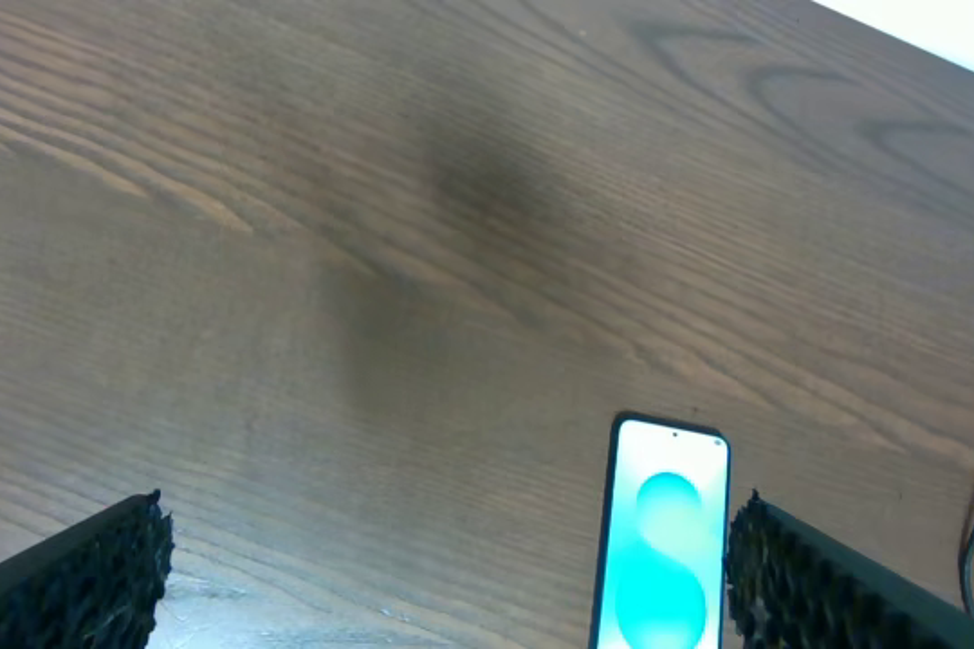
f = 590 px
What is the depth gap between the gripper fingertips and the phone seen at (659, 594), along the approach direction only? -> 6.2 inches
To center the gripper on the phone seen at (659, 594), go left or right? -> Right
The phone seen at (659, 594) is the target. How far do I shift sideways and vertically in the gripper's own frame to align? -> Right by 4.6 inches, then down by 8.2 inches
